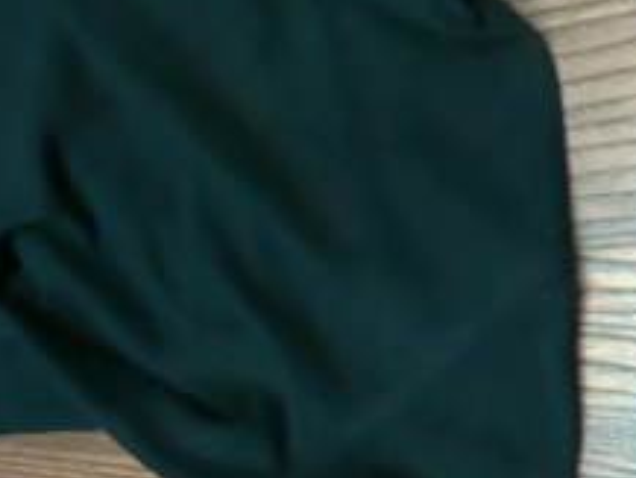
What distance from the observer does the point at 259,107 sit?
377 mm

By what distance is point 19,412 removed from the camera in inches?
16.82

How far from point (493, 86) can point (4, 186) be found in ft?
0.716

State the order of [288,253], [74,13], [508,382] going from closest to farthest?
[508,382] < [288,253] < [74,13]

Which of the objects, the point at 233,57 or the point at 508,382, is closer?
the point at 508,382

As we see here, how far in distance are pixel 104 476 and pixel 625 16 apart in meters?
0.281

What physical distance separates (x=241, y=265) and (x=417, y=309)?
76mm

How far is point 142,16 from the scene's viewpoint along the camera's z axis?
1.327 feet

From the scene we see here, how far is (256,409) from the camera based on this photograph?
363mm

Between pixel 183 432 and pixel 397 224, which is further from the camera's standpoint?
pixel 183 432

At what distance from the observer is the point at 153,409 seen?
1.229 feet

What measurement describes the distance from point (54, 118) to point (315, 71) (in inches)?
4.79

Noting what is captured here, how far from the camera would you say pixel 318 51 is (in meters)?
0.365

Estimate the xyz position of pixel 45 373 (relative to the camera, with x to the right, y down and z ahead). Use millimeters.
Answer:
(-102, 52, 398)

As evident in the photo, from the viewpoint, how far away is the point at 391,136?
348mm

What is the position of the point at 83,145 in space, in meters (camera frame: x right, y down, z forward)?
(-0.092, -0.038, 0.421)

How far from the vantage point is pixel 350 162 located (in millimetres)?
356

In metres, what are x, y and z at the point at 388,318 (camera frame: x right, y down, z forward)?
(0.026, 0.028, 0.342)

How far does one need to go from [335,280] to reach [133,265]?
0.093 m

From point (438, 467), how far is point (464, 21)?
0.155 meters

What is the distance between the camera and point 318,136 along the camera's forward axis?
0.363 metres

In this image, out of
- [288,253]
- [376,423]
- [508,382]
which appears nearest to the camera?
[508,382]

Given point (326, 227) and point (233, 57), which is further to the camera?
point (233, 57)
